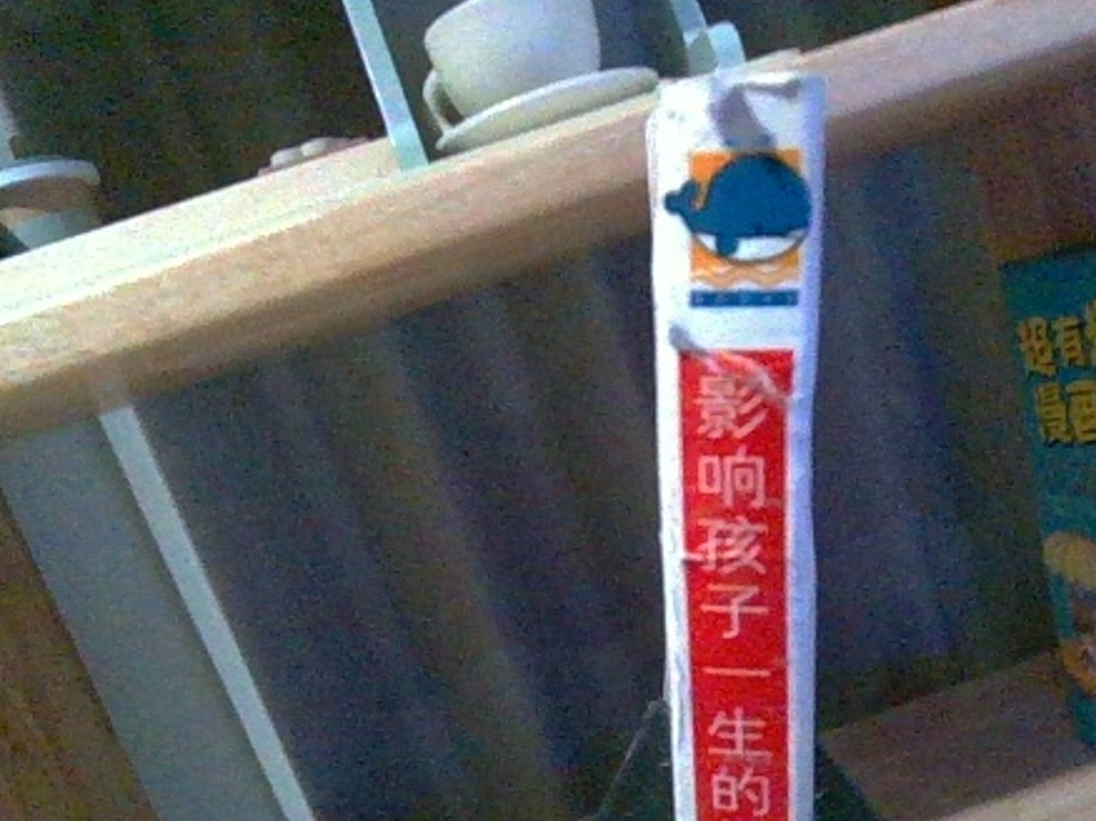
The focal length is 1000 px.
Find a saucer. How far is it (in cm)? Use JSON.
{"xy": [579, 93], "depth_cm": 28.1}
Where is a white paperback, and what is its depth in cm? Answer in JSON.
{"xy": [736, 136], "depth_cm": 5.9}
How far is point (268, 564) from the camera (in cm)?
62.9
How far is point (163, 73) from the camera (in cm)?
54.3
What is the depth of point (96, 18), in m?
0.533
